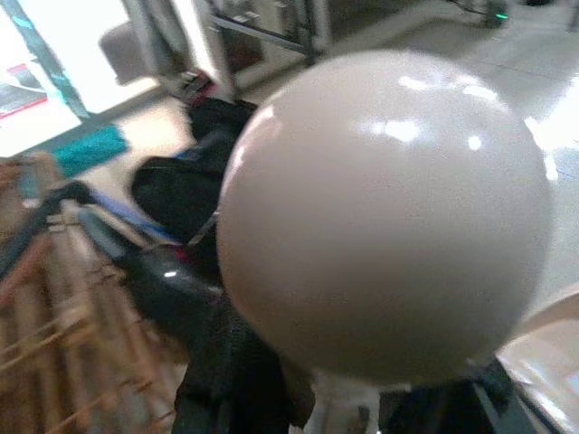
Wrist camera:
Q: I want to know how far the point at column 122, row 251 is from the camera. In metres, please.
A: About 0.683 m.
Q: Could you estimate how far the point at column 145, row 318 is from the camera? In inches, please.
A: About 28.9 in.
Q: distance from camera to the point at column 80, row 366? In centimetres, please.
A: About 62.2 cm.
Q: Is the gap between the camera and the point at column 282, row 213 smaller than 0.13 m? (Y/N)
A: Y.
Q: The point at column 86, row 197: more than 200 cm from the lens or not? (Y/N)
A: N.
